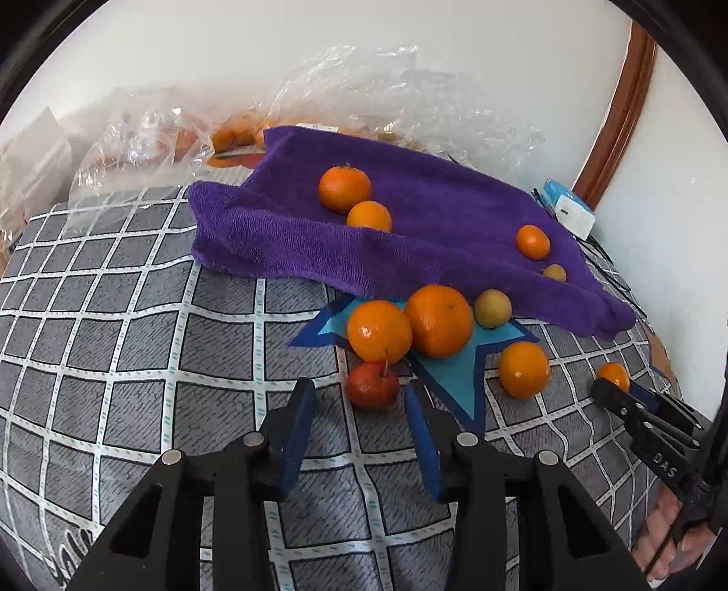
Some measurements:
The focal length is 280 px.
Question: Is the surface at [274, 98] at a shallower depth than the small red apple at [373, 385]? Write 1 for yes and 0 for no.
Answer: 0

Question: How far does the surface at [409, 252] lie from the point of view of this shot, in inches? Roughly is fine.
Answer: Roughly 6 inches.

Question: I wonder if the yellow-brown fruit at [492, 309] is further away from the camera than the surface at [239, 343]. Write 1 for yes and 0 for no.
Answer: 1

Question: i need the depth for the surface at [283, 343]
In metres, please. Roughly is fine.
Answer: Around 0.14 metres.

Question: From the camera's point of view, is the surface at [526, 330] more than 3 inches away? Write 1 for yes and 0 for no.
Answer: 1

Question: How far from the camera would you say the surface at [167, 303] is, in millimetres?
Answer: It's about 128 millimetres away.

